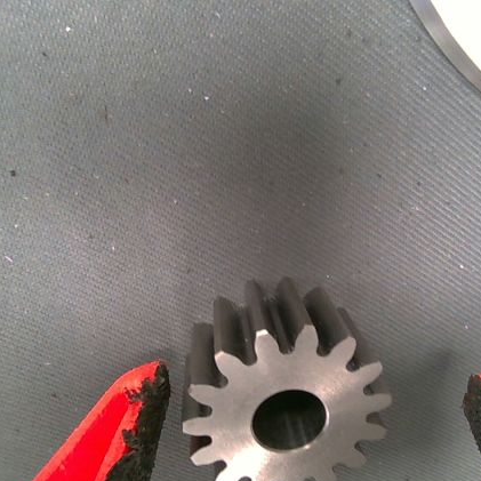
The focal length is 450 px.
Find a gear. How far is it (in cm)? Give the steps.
Position in the image: (296, 374)
Opposite edges: (185, 389), (382, 389)
Span in pixels = 382 - 185 = 197 px
Physical span ≈ 3.8 cm
Distance from the camera = focal length × physical span / span in pixels = 450 × 3.8 / 197 = 8.7 cm
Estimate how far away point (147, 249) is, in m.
0.100
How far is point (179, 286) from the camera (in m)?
0.104
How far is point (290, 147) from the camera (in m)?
0.096
